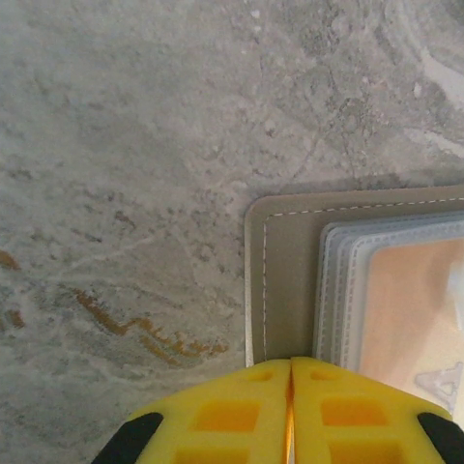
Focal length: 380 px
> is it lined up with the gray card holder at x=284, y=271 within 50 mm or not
Yes.
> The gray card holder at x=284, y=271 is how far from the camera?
83 mm.
